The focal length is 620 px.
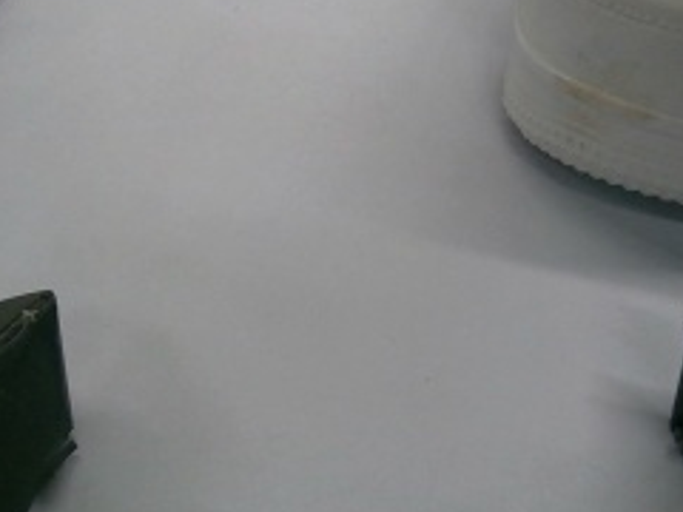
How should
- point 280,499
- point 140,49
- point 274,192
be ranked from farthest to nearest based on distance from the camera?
point 140,49
point 274,192
point 280,499

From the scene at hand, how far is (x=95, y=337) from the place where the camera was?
0.107 metres

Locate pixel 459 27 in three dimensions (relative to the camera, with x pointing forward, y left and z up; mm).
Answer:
(177, -33, 64)

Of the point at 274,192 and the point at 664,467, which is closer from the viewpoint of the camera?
the point at 664,467

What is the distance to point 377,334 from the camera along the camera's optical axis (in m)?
0.110

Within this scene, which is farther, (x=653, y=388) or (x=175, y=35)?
(x=175, y=35)

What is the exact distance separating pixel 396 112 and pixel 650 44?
0.190 ft

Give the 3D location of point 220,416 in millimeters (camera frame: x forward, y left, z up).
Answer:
(98, 20, -26)

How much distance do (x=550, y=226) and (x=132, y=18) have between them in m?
0.129

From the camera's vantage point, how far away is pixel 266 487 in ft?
0.299

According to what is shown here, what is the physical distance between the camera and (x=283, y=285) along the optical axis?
116 mm

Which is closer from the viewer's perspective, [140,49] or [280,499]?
[280,499]

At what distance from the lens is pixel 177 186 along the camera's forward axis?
0.434 ft

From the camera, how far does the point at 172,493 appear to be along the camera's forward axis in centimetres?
9.0

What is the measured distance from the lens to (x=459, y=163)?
0.140 m

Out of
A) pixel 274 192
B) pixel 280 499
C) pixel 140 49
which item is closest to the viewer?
pixel 280 499

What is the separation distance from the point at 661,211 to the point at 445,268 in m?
0.050

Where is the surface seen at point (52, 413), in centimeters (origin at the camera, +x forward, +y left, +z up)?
(7.6, 3.7, -2.0)

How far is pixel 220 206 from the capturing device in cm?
12.9

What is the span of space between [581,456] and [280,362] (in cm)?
5.0

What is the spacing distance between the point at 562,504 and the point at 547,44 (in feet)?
0.276

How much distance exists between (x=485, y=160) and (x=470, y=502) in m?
0.077

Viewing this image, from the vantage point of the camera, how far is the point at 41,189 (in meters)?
0.131
